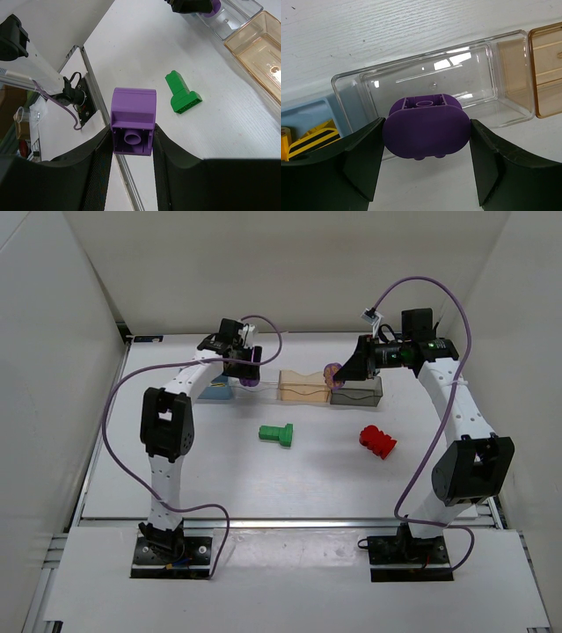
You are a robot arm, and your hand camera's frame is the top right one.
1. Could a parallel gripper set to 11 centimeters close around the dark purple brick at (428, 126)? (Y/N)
Y.
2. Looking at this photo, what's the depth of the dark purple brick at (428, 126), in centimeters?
13 centimeters.
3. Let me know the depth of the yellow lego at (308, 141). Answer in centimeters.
Its depth is about 18 centimeters.
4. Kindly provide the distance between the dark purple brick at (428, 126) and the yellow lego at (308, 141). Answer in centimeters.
Around 13 centimeters.
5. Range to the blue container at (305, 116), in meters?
0.21 meters from the camera.
